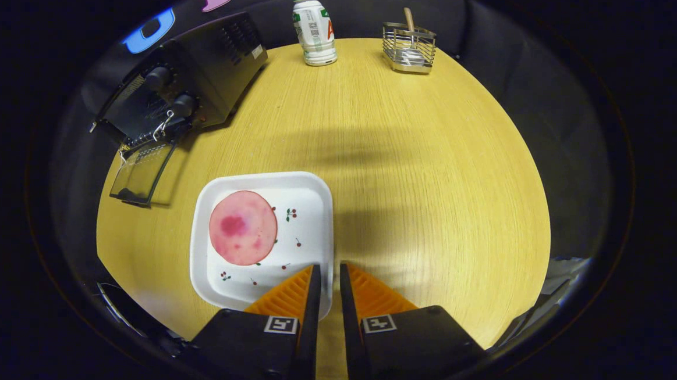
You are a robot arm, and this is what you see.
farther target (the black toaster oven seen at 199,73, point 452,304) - The black toaster oven seen at 199,73
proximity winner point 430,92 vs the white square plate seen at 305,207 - The white square plate seen at 305,207
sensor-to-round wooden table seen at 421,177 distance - 0.174 m
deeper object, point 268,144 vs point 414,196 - Point 268,144
